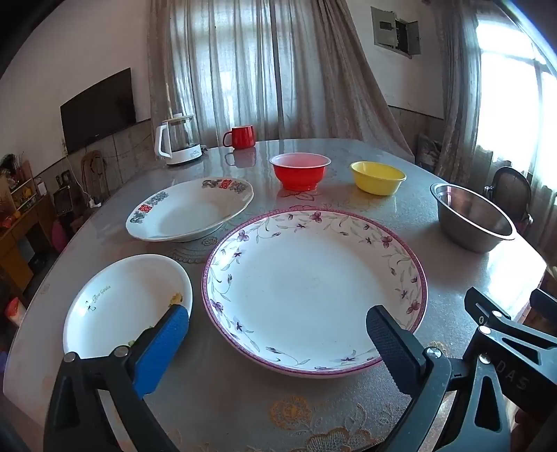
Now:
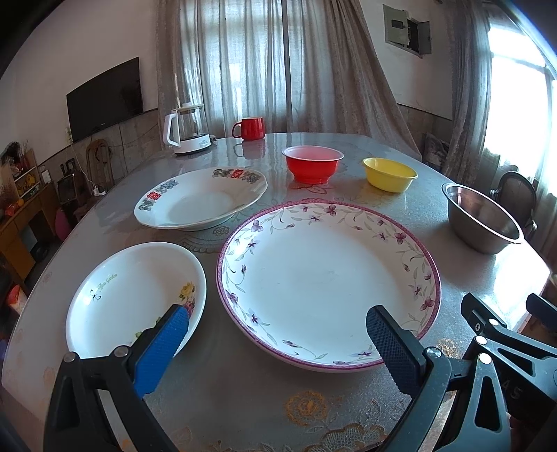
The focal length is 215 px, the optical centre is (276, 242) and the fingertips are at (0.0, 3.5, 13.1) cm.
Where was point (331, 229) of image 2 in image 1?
[318, 236]
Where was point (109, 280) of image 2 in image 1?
[103, 292]
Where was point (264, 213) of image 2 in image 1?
[249, 222]
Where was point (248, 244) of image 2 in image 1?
[234, 253]
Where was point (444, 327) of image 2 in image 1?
[433, 330]
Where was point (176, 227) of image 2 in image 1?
[166, 239]
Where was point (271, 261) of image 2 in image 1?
[257, 269]
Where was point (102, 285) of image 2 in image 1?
[96, 296]
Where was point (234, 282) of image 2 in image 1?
[219, 291]
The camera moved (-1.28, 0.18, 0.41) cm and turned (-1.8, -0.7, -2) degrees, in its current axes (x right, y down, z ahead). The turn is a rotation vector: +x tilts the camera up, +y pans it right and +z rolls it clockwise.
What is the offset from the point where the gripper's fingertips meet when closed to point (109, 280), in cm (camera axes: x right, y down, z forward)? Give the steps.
Match in image 1: (103, 292)
Lens distortion: too large to triangulate
Depth ≈ 18.0 cm
Right of the camera ≈ -18.2 cm
Down from the camera ≈ 4.1 cm
Offset = (right, down, depth) - fingertips = (-18.2, 4.1, 18.0) - (0.0, 3.5, 13.1) = (-18.2, 0.6, 4.9) cm
Would closing now pinch that exact spot? no
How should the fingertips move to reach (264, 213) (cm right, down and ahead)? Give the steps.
Match in image 1: (249, 222)
Lens distortion: too large to triangulate
Depth ≈ 24.3 cm
Right of the camera = (x - centre x) · depth / focal length = (264 - 276) · 24.3 / 215 = -1.4 cm
Down from the camera = (y - centre y) · depth / focal length = (213 - 242) · 24.3 / 215 = -3.3 cm
Offset = (right, down, depth) - fingertips = (-1.4, -3.3, 24.3) - (0.0, 3.5, 13.1) = (-1.4, -6.8, 11.2) cm
Would closing now pinch that exact spot? no
